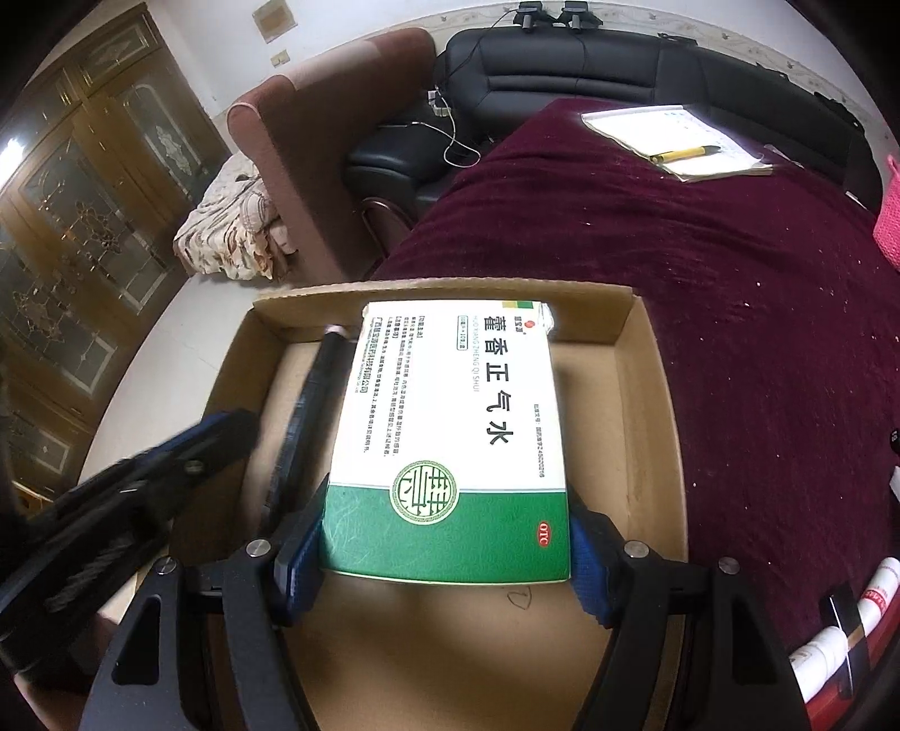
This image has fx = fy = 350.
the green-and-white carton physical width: 6.6 centimeters
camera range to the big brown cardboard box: 10.8 centimeters
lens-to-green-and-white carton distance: 8.9 centimeters
